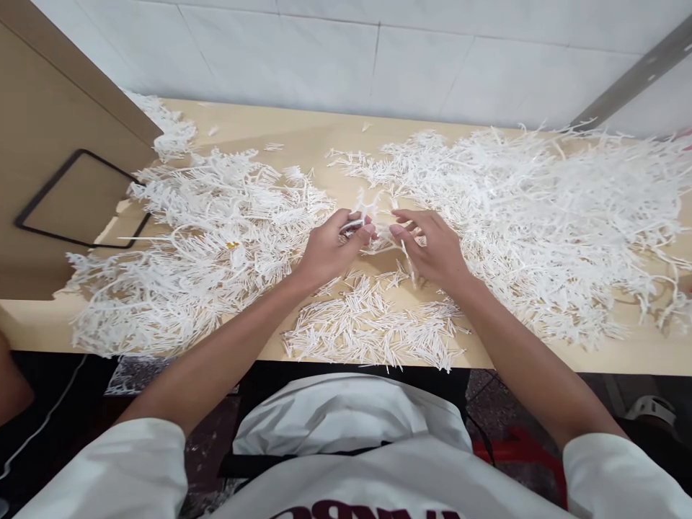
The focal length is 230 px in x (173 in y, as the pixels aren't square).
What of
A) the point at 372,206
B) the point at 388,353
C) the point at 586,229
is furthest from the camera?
the point at 586,229

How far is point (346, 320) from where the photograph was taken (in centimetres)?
30.7

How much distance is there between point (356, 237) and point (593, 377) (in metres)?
1.502

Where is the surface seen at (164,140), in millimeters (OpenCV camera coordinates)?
(-313, -274, 420)

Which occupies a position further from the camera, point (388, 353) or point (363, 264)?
point (363, 264)

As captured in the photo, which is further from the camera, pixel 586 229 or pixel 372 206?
pixel 586 229

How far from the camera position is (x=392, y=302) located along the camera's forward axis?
31.5 centimetres

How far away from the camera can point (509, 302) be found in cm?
31.4

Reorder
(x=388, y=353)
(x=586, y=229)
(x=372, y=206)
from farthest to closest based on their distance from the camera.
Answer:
(x=586, y=229), (x=388, y=353), (x=372, y=206)

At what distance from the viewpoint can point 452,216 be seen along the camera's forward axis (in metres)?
0.363

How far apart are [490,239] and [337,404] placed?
0.400 m

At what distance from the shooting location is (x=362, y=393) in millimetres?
353

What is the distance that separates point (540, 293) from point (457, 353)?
0.171 meters

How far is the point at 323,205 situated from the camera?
0.377 metres

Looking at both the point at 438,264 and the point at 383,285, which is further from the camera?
the point at 383,285

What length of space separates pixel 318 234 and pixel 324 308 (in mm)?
137

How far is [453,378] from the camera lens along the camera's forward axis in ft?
1.629

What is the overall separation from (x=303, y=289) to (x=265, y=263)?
0.319 ft

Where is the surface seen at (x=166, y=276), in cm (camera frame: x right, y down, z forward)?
(-22.9, 2.8, 30.9)

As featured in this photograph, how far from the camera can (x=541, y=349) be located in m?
0.240

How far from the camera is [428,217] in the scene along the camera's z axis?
0.870 feet

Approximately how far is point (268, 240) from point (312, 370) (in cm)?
40.6

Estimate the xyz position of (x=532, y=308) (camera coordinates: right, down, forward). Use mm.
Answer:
(272, 93, 312)
